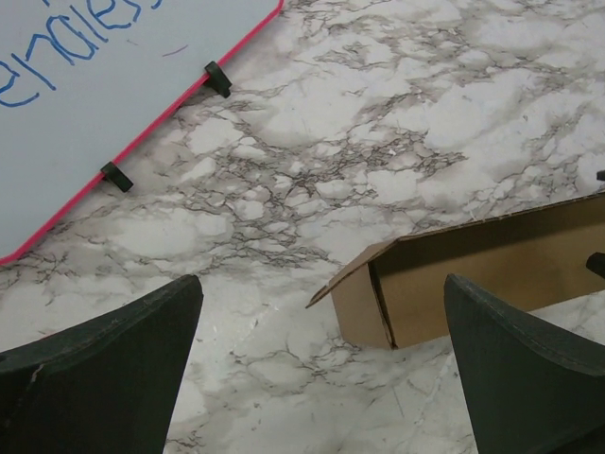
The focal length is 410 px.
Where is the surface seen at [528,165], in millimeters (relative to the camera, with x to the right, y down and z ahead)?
(274, -75, 470)

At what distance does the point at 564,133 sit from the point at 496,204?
0.14 m

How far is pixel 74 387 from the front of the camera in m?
0.08

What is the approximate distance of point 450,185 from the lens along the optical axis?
1.503 feet

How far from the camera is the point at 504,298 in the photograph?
23.8cm

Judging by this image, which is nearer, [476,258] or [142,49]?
[476,258]

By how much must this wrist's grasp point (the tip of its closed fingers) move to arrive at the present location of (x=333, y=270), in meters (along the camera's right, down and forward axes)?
(0.025, 0.024, 0.275)

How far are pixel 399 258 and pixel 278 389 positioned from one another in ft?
0.70

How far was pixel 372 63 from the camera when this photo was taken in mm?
503

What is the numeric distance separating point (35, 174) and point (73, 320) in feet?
0.45

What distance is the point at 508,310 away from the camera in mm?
100

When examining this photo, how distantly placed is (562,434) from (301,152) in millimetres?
415

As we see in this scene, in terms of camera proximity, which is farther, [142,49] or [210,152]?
[210,152]

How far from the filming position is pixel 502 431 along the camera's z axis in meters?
0.09

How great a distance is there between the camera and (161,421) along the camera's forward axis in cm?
11.9

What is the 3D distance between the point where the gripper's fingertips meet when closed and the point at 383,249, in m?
0.10

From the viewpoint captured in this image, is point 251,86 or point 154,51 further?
point 251,86

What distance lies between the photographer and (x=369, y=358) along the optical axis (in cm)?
39.8

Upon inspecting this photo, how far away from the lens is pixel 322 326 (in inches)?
16.00

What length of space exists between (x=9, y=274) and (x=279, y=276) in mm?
253

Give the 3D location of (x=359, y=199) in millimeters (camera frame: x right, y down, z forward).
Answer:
(64, -31, 449)

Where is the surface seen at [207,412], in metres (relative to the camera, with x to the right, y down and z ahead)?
(-0.086, 0.170, 0.380)

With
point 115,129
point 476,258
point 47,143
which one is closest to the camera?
point 476,258

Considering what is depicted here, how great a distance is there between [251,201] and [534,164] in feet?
1.11

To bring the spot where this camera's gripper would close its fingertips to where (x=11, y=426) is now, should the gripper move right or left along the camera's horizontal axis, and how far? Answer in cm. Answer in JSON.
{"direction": "left", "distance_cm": 5.2}

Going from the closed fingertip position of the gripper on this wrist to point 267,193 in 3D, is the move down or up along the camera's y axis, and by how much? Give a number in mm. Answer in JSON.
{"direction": "up", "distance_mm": 56}

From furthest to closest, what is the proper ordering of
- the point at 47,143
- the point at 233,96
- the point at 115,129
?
the point at 233,96 → the point at 115,129 → the point at 47,143
